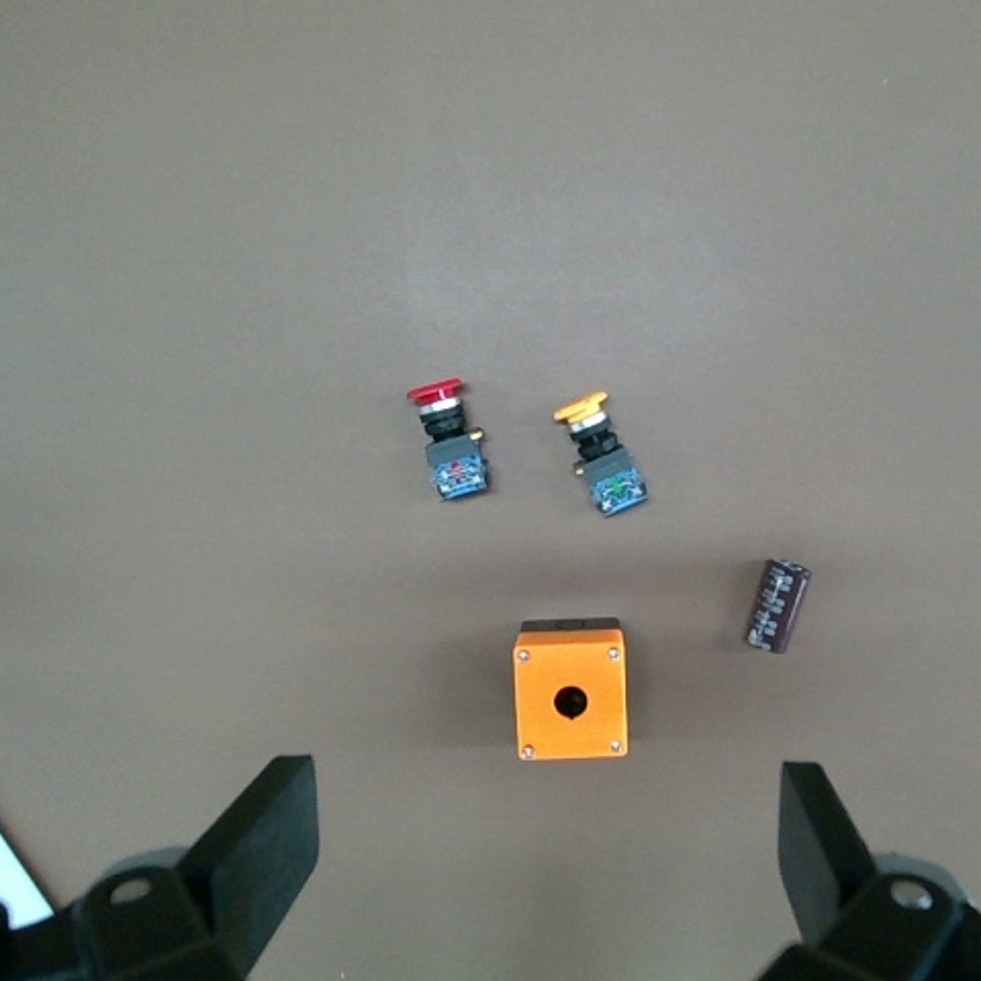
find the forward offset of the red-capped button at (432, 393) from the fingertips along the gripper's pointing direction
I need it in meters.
Still 0.368 m.
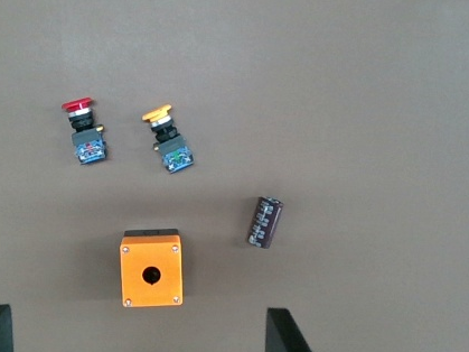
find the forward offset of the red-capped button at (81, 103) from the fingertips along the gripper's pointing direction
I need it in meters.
Still 0.370 m.
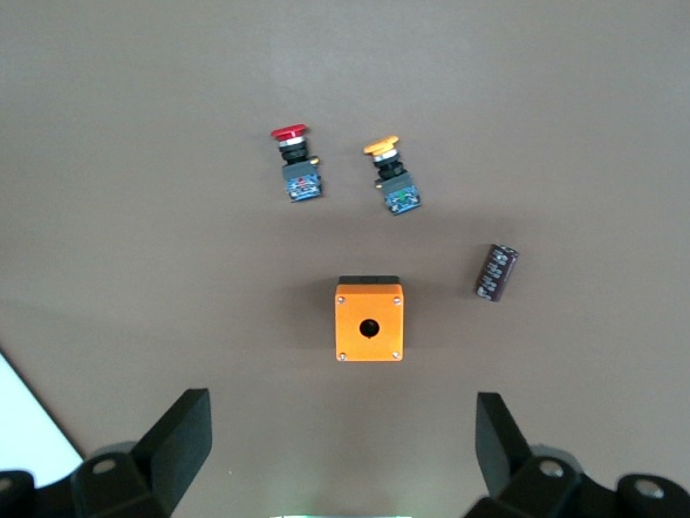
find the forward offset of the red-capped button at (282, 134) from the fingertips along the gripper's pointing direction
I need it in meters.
Still 0.321 m.
